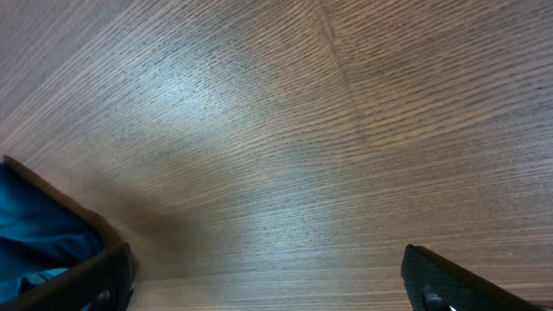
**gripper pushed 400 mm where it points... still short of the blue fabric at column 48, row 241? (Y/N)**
N

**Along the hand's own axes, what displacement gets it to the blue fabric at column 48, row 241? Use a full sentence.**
Move 241 mm to the left, 136 mm down and 157 mm forward.

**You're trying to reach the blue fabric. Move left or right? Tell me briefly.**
Pretty sure it's left.

